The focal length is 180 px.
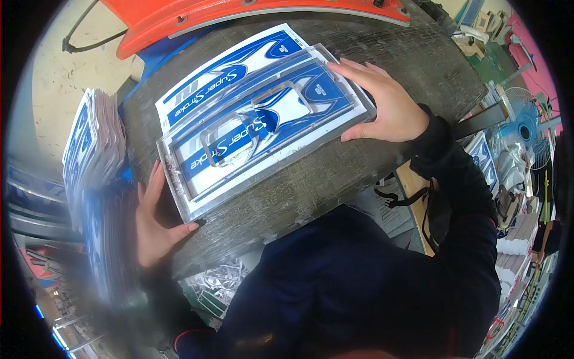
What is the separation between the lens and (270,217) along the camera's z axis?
0.248 m

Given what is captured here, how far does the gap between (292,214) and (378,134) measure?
15.9 cm

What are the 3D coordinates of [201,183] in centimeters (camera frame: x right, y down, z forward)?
(-12.7, 0.8, 24.8)

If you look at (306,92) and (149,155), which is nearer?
(306,92)

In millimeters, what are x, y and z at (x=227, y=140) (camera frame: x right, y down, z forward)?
(-89, -56, 259)

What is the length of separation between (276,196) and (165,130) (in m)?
0.234

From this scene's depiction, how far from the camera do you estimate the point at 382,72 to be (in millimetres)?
223

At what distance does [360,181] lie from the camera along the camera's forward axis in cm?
24.2

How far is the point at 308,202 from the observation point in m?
0.246

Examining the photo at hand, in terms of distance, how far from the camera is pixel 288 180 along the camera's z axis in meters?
0.251

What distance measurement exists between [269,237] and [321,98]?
212 mm

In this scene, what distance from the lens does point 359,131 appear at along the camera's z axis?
0.722 ft

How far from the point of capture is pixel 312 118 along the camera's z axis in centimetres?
24.2

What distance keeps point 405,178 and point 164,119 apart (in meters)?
0.711

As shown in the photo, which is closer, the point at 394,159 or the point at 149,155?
the point at 394,159

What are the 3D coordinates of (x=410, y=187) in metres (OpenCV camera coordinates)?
(0.438, 0.034, 0.549)

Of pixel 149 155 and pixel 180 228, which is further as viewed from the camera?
pixel 149 155

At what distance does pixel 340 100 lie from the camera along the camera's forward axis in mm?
243

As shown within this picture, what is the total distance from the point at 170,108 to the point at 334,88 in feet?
0.953

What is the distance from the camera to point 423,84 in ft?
0.785

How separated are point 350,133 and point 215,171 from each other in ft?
0.633
